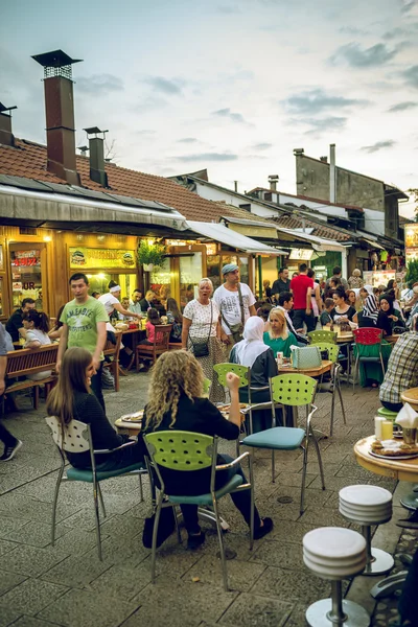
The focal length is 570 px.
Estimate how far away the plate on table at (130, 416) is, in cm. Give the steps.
Edges: (121, 420), (143, 413)
Real span: about 18.8 cm
Span in pixels = sqrt((143 - 121)^2 + (420 - 413)^2) = 23 px
Depth = focal length * real span / span in pixels = 570 * 18.8 / 23 = 465.9 cm
